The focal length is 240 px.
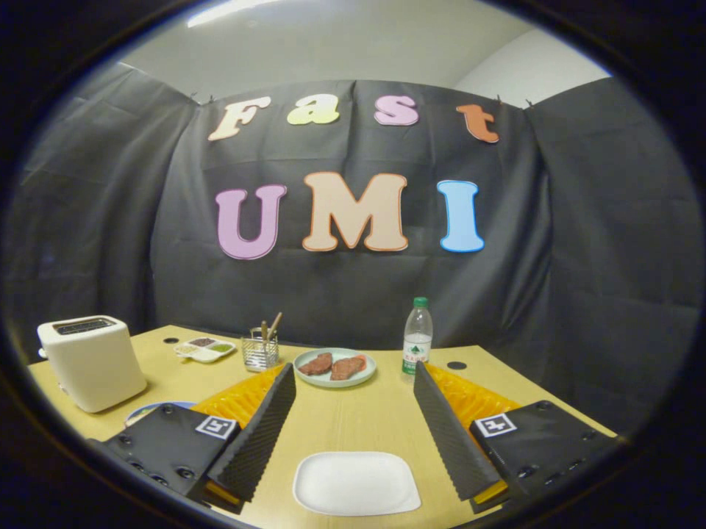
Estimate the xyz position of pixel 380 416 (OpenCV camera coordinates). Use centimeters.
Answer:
(4.9, 32.5, 36.2)

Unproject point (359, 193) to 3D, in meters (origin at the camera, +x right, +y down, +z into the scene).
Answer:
(0.022, -0.306, 0.871)

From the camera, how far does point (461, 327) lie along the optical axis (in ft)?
2.572

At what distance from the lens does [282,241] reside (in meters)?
0.879

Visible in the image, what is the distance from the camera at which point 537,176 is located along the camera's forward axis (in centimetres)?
78.5

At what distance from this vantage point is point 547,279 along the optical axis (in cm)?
77.9

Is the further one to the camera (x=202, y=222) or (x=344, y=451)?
(x=202, y=222)

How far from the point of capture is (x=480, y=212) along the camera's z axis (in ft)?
2.740

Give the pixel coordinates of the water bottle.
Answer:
(418,336)

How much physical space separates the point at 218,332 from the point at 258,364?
17.97 inches

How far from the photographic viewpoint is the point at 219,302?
0.867m

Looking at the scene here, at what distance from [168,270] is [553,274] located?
167.7cm

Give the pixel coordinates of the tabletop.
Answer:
(340, 422)

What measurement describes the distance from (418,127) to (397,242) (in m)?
0.623

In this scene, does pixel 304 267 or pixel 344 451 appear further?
pixel 304 267

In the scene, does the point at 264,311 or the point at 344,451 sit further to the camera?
the point at 264,311

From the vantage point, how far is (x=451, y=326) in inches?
31.04

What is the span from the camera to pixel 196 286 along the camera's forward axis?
2.833 ft

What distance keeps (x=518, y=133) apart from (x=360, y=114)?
30.98 inches
